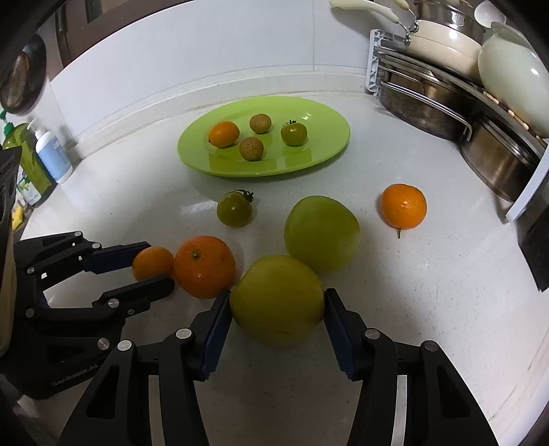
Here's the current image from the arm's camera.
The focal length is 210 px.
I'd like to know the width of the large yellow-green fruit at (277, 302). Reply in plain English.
Side to side, the width of the large yellow-green fruit at (277, 302) is about 4.4 cm.

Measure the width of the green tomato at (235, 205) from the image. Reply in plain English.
Side to side, the width of the green tomato at (235, 205) is about 2.8 cm.

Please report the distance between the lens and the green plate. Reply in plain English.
The green plate sits 23.3 cm from the camera.

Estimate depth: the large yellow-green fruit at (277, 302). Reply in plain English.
The camera is separated from the large yellow-green fruit at (277, 302) by 9.3 cm.

